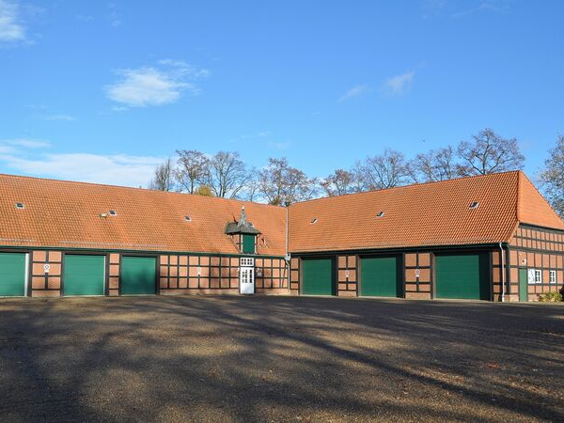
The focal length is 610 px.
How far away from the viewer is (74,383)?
7857 millimetres

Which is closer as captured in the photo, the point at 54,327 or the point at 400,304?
the point at 54,327

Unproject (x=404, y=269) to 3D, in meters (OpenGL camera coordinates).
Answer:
(6.52, -3.08, -32.42)

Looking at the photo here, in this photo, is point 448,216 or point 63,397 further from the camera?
point 448,216

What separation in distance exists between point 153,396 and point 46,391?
136 centimetres

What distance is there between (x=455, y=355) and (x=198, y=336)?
5.31 metres

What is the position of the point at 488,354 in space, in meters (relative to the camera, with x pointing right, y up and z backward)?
(3.64, -2.53, -10.78)

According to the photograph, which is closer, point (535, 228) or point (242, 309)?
point (242, 309)

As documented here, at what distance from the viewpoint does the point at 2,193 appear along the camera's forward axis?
3143 centimetres

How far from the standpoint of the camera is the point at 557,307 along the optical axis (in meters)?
24.2

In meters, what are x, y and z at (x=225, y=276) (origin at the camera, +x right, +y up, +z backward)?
(-3.41, -3.91, -36.33)

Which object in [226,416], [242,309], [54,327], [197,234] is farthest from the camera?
[197,234]

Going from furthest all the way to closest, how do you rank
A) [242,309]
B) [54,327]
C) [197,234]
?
[197,234], [242,309], [54,327]

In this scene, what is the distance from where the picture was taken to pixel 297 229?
4158 cm

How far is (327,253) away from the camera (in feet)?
121

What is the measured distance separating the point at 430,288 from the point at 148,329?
20182 millimetres

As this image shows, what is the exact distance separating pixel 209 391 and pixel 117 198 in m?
29.7

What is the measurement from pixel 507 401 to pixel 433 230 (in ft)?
83.8

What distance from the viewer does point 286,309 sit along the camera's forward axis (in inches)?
831

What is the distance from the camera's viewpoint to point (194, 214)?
38137 millimetres

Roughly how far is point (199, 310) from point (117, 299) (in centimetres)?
885

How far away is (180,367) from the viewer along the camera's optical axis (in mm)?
9196

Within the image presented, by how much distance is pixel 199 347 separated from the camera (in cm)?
1120
